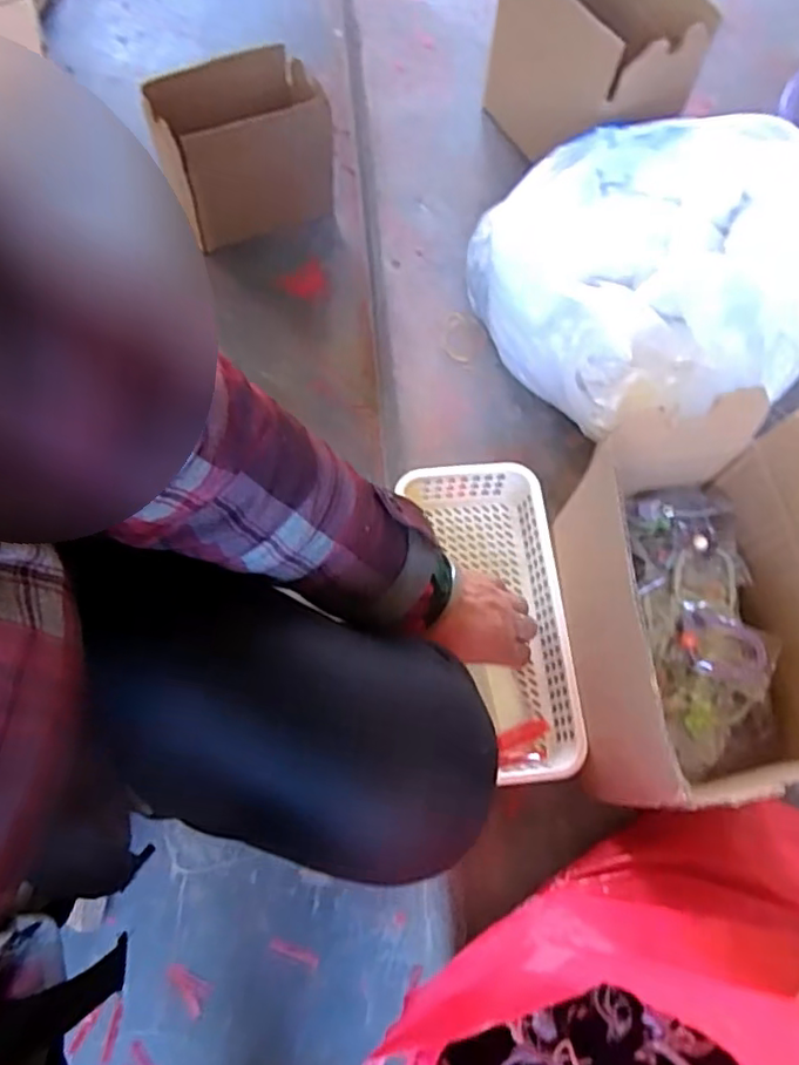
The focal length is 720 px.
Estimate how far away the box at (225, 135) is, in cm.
96.1
